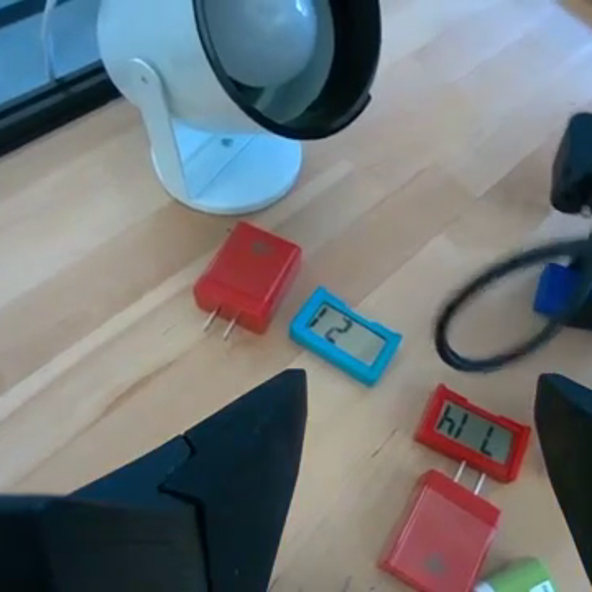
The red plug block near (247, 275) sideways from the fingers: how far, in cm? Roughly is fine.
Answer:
From here, 8 cm left.
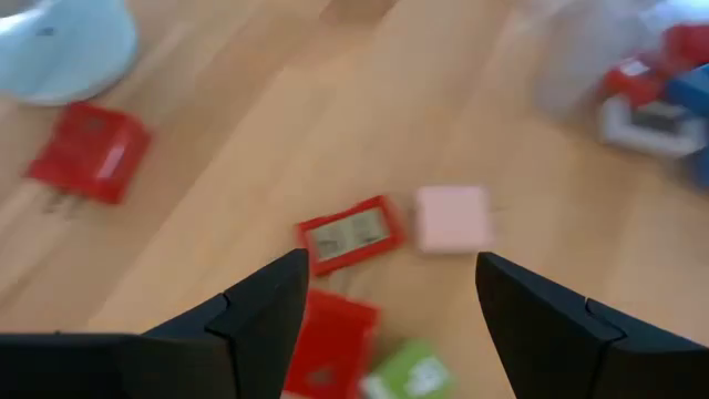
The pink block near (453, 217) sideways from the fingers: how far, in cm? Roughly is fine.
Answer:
From here, 5 cm right.
